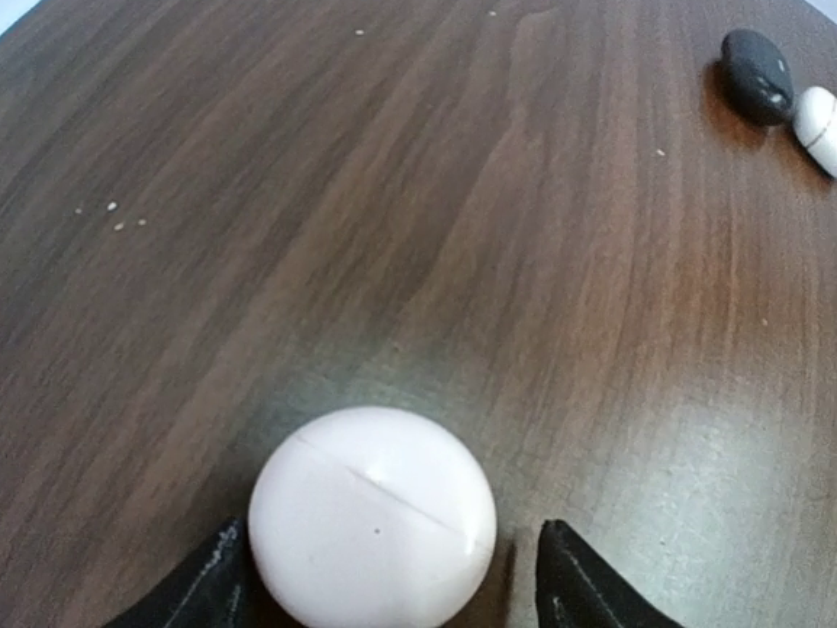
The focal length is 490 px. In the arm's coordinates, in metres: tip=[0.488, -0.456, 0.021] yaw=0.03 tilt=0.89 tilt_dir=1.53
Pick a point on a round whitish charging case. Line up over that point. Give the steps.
Round whitish charging case: at (373, 517)
Where the gripper would land: (396, 547)
Gap right in the image ≈ -0.006 m
Gap up in the image ≈ 0.007 m
Image right, in the arm's axes = (cos(yaw), sin(yaw)) = (cos(0.03), sin(0.03)) = (1.000, 0.030)
Image up, in the arm's axes = (-sin(yaw), cos(yaw)) = (-0.030, 1.000)
Move = gap right · image right + gap up · image up = -0.006 · (1.000, 0.030) + 0.007 · (-0.030, 1.000) = (-0.006, 0.007) m
Target = tip + move = (0.488, -0.456) + (-0.006, 0.007) = (0.482, -0.449) m
Distance to move = √((-0.006)² + 0.007²) = 0.009 m
Lined up to begin with (within 0.02 m)? 0.009 < 0.02, so yes
